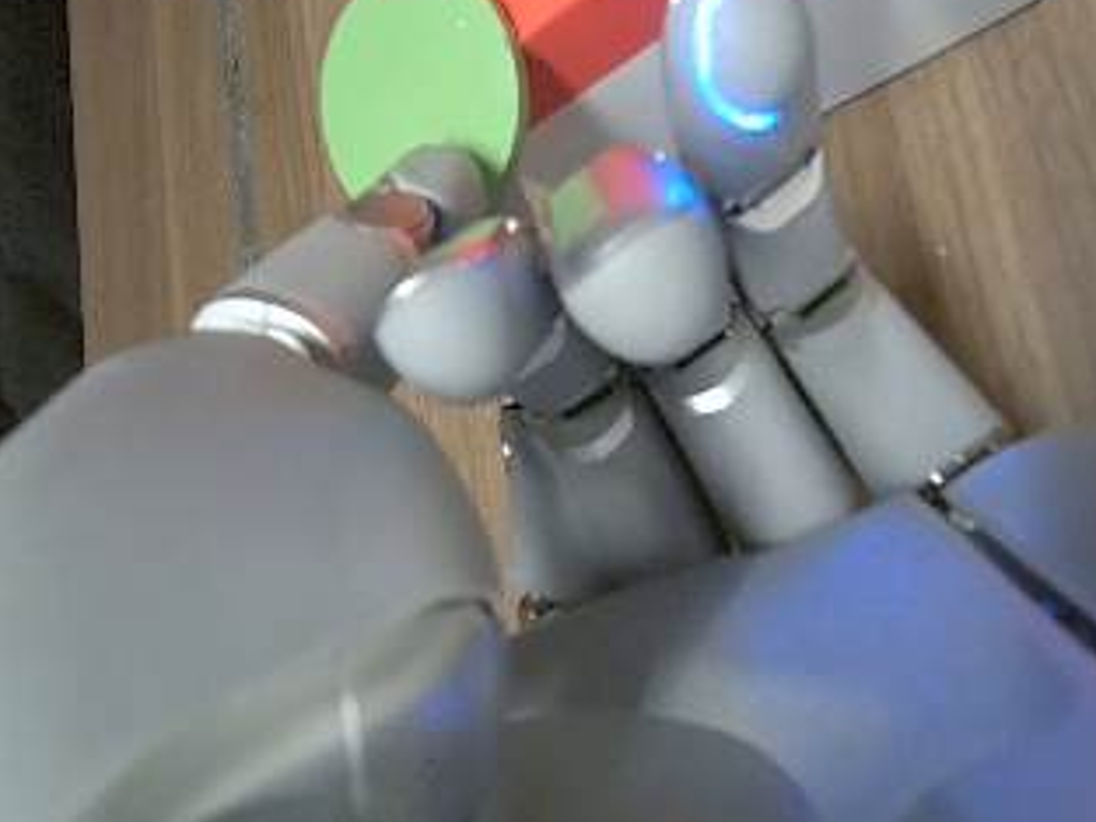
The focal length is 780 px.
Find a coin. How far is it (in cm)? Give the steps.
Position in the image: (425, 68)
Edges: (319, 86), (521, 61)
Apparent size = √((521 - 319)² + (86 - 61)²) = 204 px
True size ≈ 3.6 cm
Depth = focal length · true size / apparent size = 780 · 3.6 / 204 = 13.8 cm
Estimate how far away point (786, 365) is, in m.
0.098
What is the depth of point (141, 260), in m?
0.487
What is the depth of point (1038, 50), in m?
0.155
